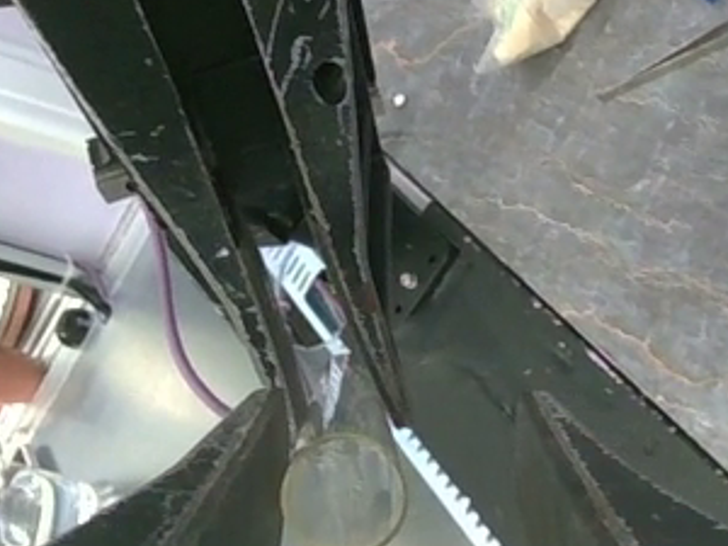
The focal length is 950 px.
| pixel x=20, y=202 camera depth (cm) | 88.0 |
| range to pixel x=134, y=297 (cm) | 89.3 |
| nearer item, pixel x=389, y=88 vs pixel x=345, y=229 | pixel x=345, y=229 |
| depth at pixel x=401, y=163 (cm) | 66.8 |
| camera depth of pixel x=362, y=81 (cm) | 21.7 |
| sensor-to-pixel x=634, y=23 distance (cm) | 54.8 |
